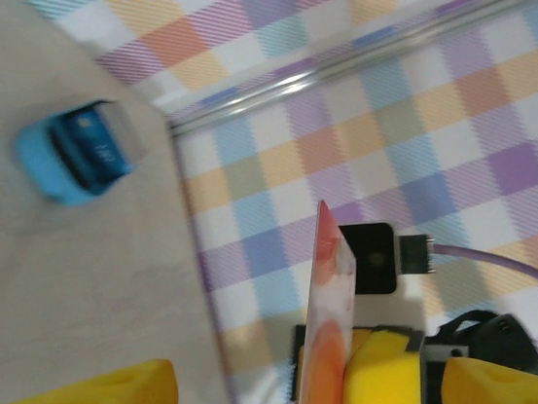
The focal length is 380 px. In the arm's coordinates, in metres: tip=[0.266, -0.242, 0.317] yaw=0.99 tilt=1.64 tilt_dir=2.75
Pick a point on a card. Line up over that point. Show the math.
Card: pixel (326, 340)
Spot straight below the gripper: (300, 382)
Gap right in the picture: about 0.005 m
Gap up in the picture: about 0.024 m
Picture right, in the arm's axes = (cos(yaw), sin(yaw)) = (cos(0.99), sin(0.99)) = (0.549, 0.836)
Picture up, in the arm's axes = (-sin(yaw), cos(yaw)) = (-0.836, 0.549)
Move = gap right * picture right + gap up * picture up = 0.005 * (0.549, 0.836) + 0.024 * (-0.836, 0.549) = (-0.017, 0.017) m
New position = tip + move = (0.266, -0.242) + (-0.017, 0.017) = (0.249, -0.225) m
Distance to move = sqrt((-0.017)^2 + 0.017^2) = 0.024 m
Lined up to begin with (within 0.02 m)? 0.024 >= 0.02, so no
